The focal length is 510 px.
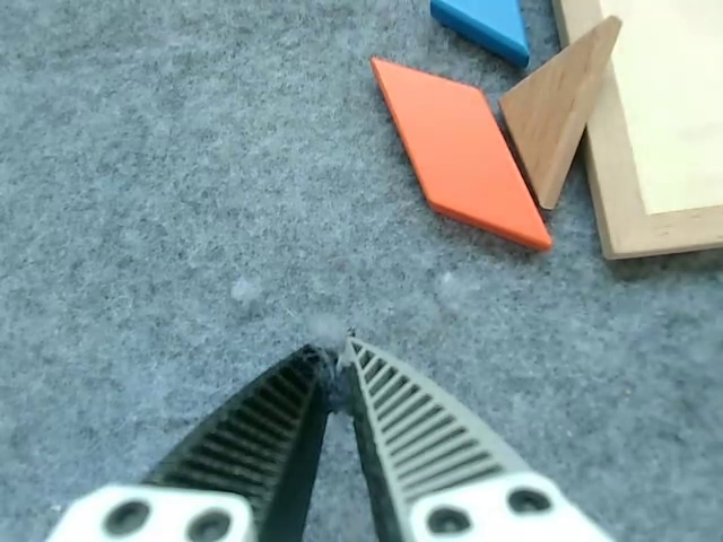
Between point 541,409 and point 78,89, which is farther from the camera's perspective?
point 78,89

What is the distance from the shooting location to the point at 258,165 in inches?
6.51

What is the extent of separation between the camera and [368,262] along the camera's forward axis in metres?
0.152

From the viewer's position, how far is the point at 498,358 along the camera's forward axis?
0.140 meters

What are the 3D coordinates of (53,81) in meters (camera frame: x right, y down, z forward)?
(-0.113, -0.071, 0.189)

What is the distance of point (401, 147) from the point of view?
0.156 meters

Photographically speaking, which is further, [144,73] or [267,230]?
[144,73]

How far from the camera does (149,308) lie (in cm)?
16.4

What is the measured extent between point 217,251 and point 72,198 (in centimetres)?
6.0

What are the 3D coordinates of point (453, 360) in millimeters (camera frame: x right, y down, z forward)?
(26, 25, 142)

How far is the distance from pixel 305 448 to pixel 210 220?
8.9 cm

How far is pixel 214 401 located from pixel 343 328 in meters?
0.045

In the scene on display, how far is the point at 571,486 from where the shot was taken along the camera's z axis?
0.429ft

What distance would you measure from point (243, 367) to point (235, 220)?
46 mm

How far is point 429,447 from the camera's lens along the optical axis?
0.091m

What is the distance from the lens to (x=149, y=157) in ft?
0.572

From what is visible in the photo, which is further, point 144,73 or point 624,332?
point 144,73

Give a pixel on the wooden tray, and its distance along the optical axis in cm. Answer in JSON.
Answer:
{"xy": [665, 230], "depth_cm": 13.0}
